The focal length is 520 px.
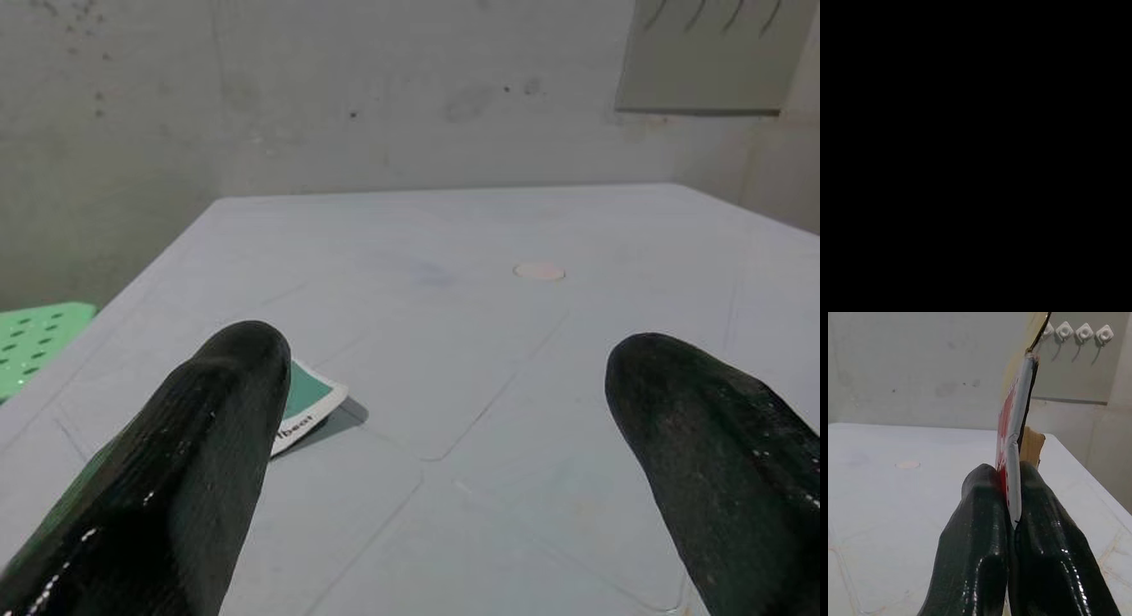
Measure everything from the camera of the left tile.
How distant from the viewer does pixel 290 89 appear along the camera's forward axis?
31.62 inches

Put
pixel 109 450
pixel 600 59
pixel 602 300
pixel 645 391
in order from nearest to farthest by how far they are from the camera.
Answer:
pixel 109 450 → pixel 645 391 → pixel 602 300 → pixel 600 59

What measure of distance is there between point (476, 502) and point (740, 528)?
178 mm

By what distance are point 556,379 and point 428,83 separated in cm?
64.3

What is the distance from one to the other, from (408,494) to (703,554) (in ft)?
0.58

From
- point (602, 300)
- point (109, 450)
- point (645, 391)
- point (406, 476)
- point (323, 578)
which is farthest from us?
point (602, 300)

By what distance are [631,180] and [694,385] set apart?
2.966 feet

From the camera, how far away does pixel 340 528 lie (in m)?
0.22

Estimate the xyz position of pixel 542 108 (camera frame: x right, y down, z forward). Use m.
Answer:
(0.215, -0.326, 0.843)

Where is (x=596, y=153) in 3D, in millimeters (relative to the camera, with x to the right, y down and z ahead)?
(311, -261, 868)

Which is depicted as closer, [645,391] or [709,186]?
[645,391]

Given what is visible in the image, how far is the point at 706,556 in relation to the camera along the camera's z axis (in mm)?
75

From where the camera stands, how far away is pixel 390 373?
0.34 metres

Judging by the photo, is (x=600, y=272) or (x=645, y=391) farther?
(x=600, y=272)

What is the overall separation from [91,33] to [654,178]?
90.2cm

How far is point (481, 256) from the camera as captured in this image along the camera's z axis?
1.768ft

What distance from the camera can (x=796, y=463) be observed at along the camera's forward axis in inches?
2.42

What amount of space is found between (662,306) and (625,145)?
53.5 cm

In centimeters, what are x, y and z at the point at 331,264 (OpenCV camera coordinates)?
(-8.0, -4.6, 52.6)

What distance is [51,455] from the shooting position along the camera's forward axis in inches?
10.56

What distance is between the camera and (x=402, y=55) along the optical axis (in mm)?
810

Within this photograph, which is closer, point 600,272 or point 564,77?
point 600,272

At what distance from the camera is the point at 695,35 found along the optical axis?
2.666ft
